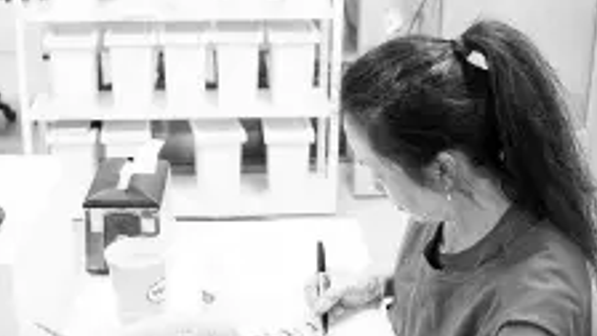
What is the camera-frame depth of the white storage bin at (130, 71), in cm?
331.6
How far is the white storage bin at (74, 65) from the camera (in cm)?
334.6
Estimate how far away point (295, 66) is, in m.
3.377
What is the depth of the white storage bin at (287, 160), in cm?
345.5
